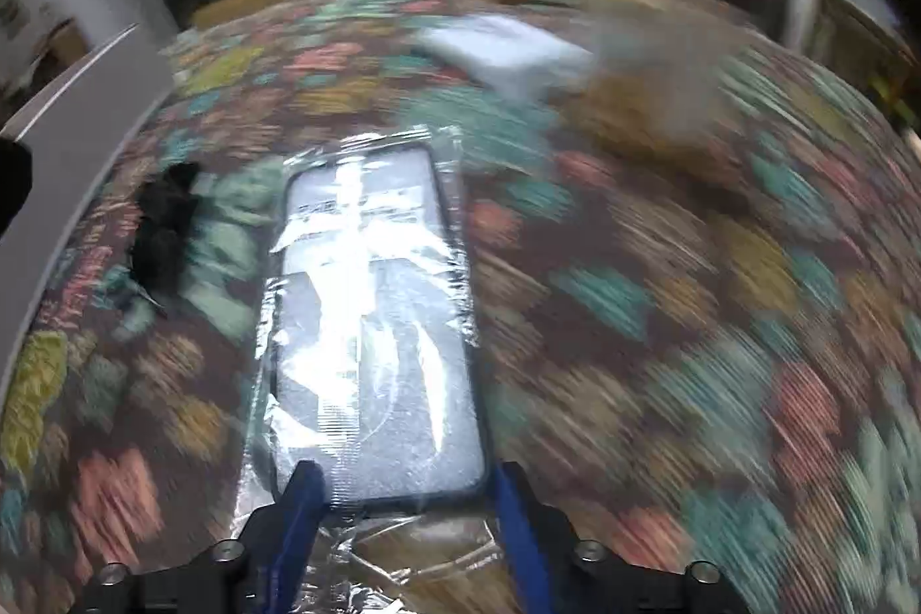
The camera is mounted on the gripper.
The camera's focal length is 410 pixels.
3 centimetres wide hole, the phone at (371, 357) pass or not No
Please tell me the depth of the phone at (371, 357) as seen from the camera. Roughly 137 millimetres
